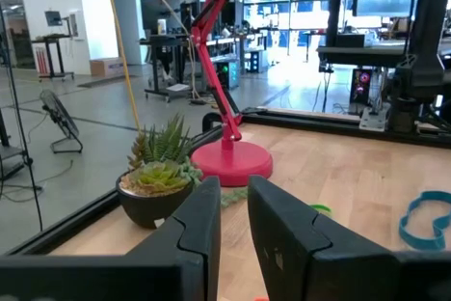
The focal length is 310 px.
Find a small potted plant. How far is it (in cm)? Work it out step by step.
Location: (160, 179)
Opposite edges: (119, 194), (189, 159)
Size in the image = sqrt((189 - 119)**2 + (194 - 159)**2) = 78 px
Real size ~ 10.4 cm
Depth = focal length * real size / size in the image = 310 * 10.4 / 78 = 41.3 cm
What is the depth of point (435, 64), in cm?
59.5
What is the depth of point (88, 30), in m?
4.935
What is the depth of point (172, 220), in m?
0.073
